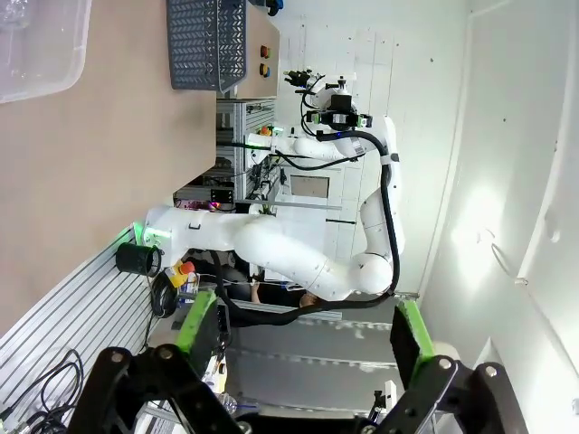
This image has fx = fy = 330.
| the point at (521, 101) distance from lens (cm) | 202 |
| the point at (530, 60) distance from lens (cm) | 183 |
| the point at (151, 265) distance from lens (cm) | 83 |
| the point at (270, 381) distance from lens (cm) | 282 |
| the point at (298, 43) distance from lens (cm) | 291 |
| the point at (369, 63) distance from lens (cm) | 289 |
